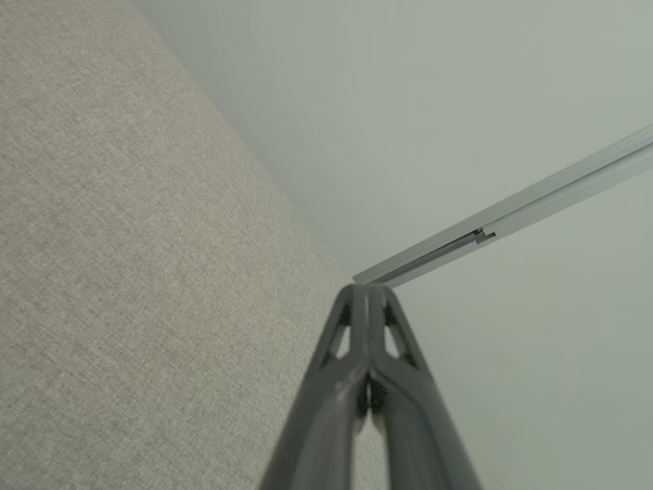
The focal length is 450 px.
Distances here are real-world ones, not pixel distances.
Q: Can you measure the spot at (505, 117) to the spot at (443, 198)? Roughly is fine.
A: 156 mm
Q: Is the spot at (505, 117) at less than 960 mm from the camera? Yes or no?
A: Yes
Q: How far is the spot at (614, 136) from where the picture was taken? Roughly is fine.
A: 653 mm
Q: Compute the depth difference, the spot at (382, 256) minus the spot at (67, 172). Roughly is fine.
A: 570 mm
Q: If you stretched a string from the spot at (67, 172) straight to the spot at (545, 5), how long would it be? Roughly is fine.
A: 615 mm
Q: How far off is the spot at (419, 384) from whoever took this picture? Roughly is fine.
A: 72 mm
Q: How far does the camera sit from the spot at (443, 198)? Roughly is fine.
A: 736 mm
